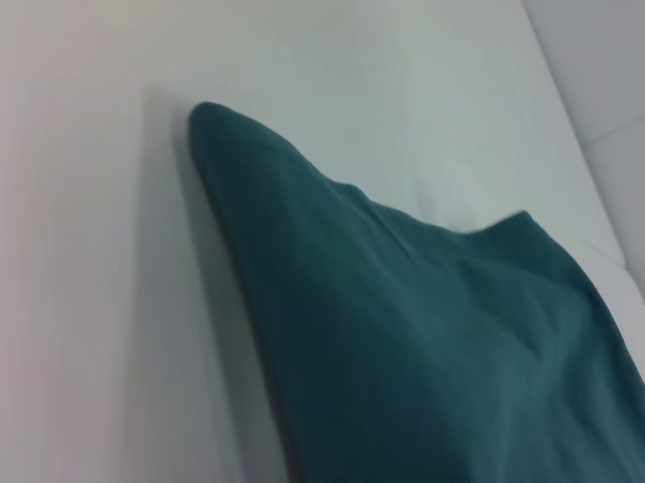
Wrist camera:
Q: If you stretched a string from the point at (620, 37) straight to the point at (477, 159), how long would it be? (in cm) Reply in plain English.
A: Approximately 50.7 cm.
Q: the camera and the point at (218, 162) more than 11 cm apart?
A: Yep.
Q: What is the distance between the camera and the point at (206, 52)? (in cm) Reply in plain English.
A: I'd say 29.6 cm.
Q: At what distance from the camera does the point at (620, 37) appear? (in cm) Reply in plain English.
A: Roughly 88.3 cm from the viewpoint.
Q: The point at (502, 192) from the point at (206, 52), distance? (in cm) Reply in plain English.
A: roughly 33.4 cm
